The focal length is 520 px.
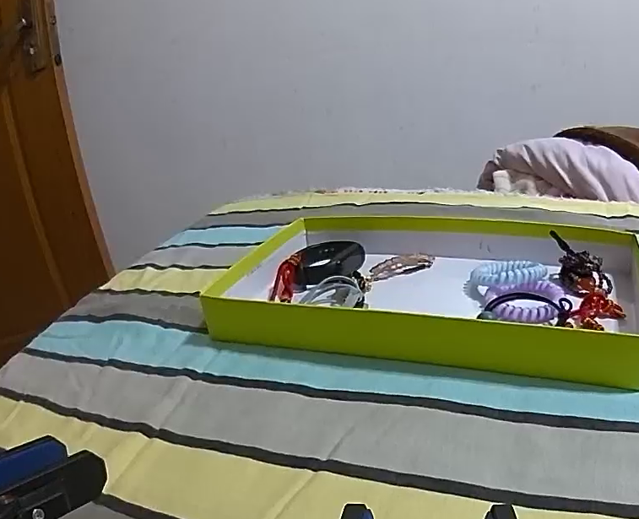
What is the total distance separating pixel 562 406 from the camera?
228 mm

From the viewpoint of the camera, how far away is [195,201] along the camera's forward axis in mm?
1462

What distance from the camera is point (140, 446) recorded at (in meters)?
0.263

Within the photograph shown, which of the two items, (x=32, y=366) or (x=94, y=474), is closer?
(x=94, y=474)

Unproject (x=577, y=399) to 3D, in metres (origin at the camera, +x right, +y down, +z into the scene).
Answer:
(0.129, 0.067, 0.230)

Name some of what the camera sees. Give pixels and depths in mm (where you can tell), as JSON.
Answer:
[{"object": "dark charm", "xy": [581, 264], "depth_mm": 322}, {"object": "coiled ties", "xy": [512, 278]}]

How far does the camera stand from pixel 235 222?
1.958 feet

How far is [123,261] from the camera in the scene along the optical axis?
1.507 meters

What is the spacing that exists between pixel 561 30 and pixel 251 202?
1.198 m

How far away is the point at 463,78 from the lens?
1.383 meters

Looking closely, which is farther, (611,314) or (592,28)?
(592,28)

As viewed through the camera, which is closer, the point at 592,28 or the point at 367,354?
the point at 367,354

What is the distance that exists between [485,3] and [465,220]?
1.200 meters

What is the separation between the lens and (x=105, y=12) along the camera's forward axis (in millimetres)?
1241

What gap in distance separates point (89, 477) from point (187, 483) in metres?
0.071

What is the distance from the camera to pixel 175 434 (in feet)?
0.878

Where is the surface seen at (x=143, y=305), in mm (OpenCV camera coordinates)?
(-152, 32, 430)

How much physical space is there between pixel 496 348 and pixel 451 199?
314 millimetres
